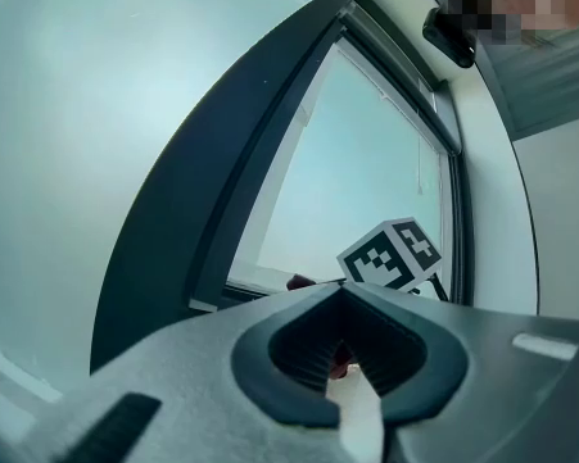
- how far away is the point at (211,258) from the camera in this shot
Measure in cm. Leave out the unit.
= 23.4
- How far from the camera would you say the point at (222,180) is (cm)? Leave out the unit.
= 21.6
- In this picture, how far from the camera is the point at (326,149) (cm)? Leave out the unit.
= 41.5
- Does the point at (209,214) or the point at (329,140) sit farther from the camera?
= point at (329,140)
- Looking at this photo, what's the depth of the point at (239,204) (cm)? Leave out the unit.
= 25.0
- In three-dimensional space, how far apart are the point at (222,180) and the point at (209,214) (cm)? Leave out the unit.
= 4.1
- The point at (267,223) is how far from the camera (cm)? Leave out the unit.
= 35.7
